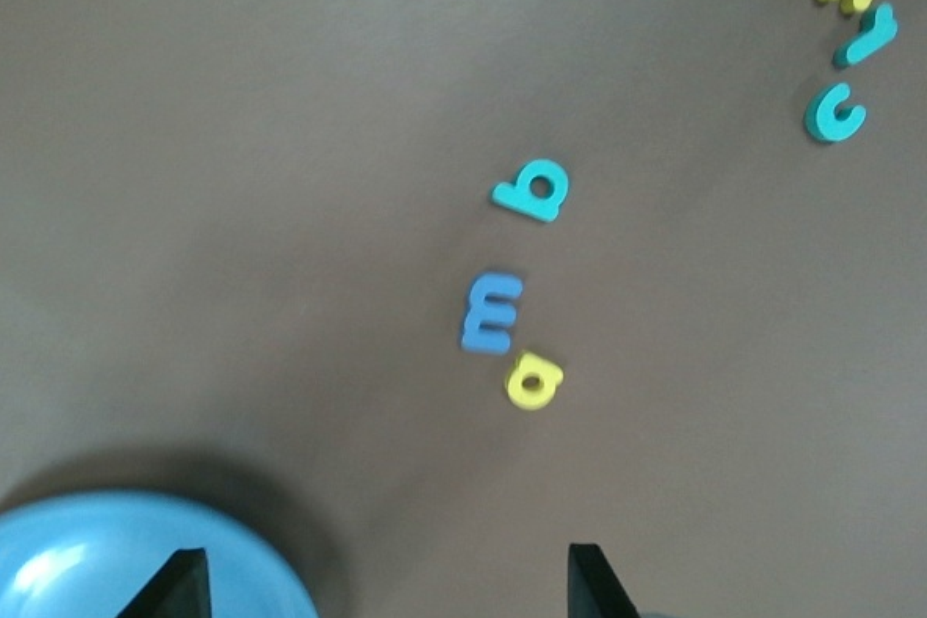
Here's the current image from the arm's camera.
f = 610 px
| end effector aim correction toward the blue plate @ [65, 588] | 171 millimetres to the left / 79 millimetres down |
